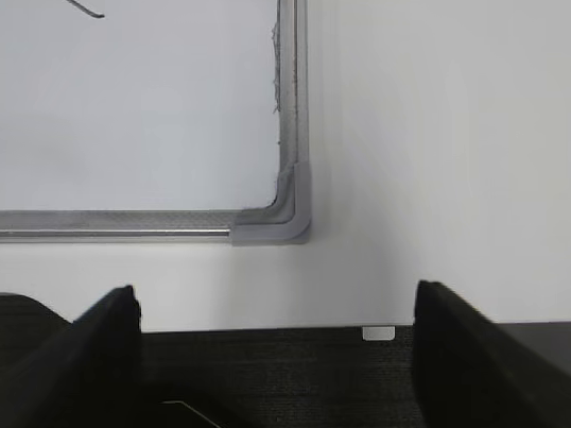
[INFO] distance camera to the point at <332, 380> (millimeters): 970
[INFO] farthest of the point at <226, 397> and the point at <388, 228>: point at <226, 397>
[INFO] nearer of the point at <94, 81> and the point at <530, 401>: point at <530, 401>
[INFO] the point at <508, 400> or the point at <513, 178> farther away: point at <513, 178>
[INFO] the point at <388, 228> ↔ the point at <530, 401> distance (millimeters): 236
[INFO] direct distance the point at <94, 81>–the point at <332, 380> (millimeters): 780
